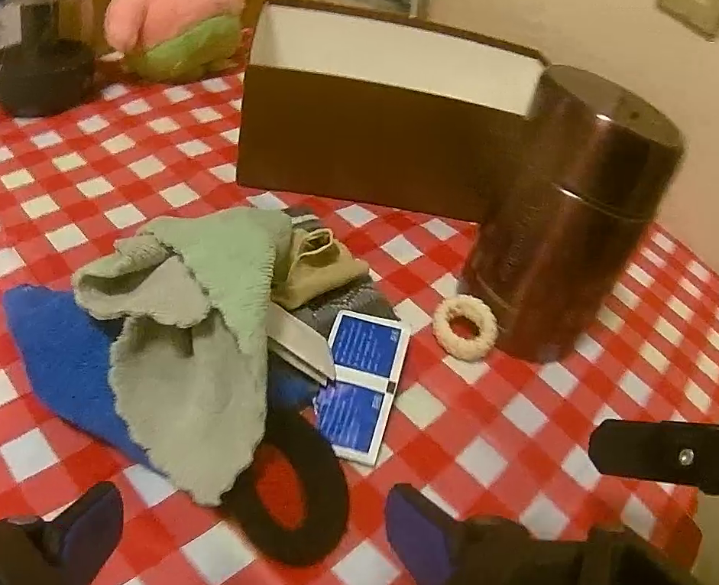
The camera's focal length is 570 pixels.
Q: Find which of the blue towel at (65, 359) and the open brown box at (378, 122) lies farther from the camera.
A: The open brown box sits farther back.
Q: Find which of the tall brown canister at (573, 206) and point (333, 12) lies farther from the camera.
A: Point (333, 12) sits farther back.
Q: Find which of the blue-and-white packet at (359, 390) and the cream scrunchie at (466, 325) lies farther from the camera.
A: The cream scrunchie sits farther back.
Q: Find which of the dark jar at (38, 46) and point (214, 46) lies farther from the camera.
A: Point (214, 46) sits farther back.
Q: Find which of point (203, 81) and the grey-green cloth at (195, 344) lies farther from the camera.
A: Point (203, 81) sits farther back.
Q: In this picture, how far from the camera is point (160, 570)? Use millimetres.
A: It's roughly 244 mm from the lens.
